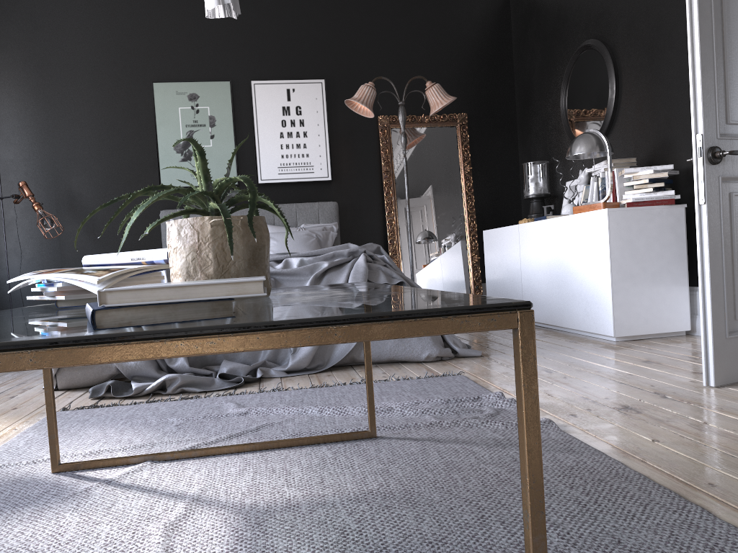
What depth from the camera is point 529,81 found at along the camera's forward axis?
6695 millimetres

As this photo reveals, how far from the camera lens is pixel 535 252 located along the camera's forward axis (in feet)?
17.4

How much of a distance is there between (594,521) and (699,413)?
1.13m

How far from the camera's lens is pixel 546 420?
7.52 feet

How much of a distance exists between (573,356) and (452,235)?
323cm

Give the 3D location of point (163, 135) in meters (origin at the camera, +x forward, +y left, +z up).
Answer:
(6.44, 2.07, 1.56)

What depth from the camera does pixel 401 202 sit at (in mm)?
6796

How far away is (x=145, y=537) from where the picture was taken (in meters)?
1.54

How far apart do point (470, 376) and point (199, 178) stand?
2200 millimetres

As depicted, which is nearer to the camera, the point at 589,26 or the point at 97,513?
the point at 97,513

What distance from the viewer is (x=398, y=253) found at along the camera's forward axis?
22.1ft

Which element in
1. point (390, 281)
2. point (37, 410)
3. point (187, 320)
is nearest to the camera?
point (187, 320)

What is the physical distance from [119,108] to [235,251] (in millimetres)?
5706

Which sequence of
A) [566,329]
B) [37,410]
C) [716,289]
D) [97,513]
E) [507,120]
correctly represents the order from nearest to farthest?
[97,513] → [716,289] → [37,410] → [566,329] → [507,120]

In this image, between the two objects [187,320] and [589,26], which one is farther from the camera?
[589,26]

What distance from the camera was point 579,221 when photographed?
4.51m

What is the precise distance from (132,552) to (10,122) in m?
6.07

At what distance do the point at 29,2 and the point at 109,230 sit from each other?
2329 mm

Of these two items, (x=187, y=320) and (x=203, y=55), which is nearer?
(x=187, y=320)

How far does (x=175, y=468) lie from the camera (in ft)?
6.81

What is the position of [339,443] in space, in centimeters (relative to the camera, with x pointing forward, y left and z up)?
(224, 10, -54)

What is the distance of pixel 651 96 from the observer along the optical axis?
4.66 m

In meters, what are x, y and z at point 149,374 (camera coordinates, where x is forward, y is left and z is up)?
(3.59, 1.23, -0.48)
